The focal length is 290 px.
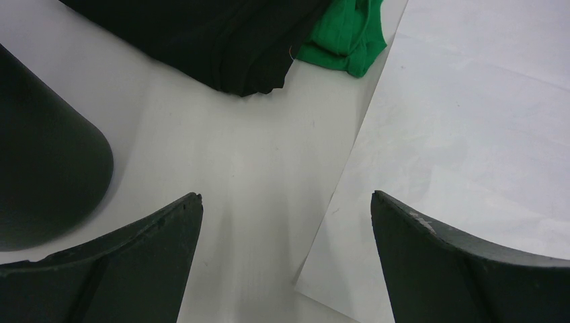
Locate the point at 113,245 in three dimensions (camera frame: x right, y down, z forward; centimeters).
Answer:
(-5.0, 2.3, 8.1)

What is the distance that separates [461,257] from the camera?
71 mm

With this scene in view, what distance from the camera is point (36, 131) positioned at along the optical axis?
0.144 m

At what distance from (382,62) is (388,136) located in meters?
0.081

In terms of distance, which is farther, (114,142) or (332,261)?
(114,142)

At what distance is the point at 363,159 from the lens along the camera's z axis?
220 mm

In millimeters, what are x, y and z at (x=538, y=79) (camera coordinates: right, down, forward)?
(229, -76, 264)

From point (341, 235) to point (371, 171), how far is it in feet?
0.178

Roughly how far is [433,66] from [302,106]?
13.2 centimetres

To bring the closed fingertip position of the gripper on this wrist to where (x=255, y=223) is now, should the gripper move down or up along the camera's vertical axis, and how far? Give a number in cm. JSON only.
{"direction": "down", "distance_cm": 2.2}

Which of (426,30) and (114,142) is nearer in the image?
(114,142)

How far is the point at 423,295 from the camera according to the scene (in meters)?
0.091

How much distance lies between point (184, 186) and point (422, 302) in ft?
0.540

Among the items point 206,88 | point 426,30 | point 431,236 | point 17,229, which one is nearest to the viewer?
point 431,236

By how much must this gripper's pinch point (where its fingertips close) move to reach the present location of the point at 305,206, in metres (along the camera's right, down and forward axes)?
(0.013, 0.012, 0.053)

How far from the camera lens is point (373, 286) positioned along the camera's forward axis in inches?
7.05

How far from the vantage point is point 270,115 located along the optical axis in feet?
0.773

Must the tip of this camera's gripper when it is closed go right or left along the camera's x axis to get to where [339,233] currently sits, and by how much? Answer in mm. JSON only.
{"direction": "right", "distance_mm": 35}

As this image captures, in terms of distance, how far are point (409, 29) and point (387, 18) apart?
0.025m

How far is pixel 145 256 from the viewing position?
0.292ft

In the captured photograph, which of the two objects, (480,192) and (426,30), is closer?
(480,192)

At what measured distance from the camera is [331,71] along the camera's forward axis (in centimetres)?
26.0

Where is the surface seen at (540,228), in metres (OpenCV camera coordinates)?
(0.172, 0.045, 0.198)

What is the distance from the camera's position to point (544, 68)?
0.272 metres

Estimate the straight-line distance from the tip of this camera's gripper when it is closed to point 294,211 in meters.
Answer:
0.053

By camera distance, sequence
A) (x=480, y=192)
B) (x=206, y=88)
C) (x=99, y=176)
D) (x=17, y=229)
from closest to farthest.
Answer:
(x=17, y=229), (x=99, y=176), (x=480, y=192), (x=206, y=88)

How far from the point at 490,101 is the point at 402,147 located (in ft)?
0.327
